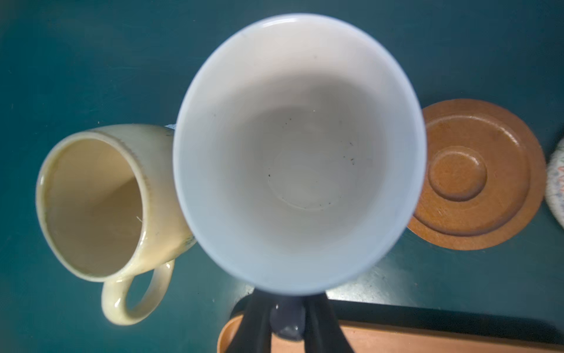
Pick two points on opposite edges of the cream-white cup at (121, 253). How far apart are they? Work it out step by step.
Physical size ≈ 12.8 cm
Edges: (96, 128), (135, 322)
Size in pixels = √((135 − 96)² + (322 − 128)²) = 198 px
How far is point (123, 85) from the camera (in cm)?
23.0
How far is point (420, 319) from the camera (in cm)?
16.9
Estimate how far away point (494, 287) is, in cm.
15.9
